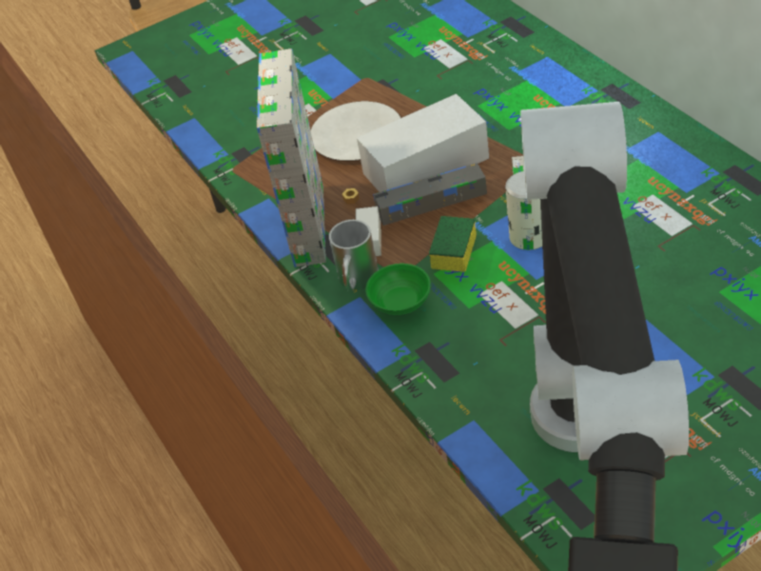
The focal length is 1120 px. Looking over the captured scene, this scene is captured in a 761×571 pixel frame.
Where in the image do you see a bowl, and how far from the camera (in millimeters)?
[398, 288], 1833 millimeters

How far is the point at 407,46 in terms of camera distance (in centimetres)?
232.2

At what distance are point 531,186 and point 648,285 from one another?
0.579m

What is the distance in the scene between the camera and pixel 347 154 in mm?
2082

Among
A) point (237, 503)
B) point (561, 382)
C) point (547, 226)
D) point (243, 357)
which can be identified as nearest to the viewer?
point (547, 226)

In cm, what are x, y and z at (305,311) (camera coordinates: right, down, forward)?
(-18.8, 6.6, 281.8)

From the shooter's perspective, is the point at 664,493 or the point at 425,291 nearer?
the point at 664,493

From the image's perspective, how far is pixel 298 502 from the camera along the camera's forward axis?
1.173 meters

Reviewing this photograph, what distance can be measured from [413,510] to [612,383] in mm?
1263

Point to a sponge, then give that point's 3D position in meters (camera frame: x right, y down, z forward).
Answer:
(453,244), at (0.119, -0.068, 1.837)

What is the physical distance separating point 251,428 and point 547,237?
0.425 meters

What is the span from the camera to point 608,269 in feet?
3.969

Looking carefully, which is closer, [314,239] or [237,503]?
[237,503]

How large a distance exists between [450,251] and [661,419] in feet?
2.356

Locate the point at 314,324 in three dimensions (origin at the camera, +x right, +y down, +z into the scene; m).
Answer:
(-0.164, 0.098, 2.782)

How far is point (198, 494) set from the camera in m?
2.372

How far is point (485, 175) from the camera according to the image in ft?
6.576

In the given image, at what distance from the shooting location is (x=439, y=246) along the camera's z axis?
1.836 meters

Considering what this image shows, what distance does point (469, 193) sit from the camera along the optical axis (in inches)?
77.01
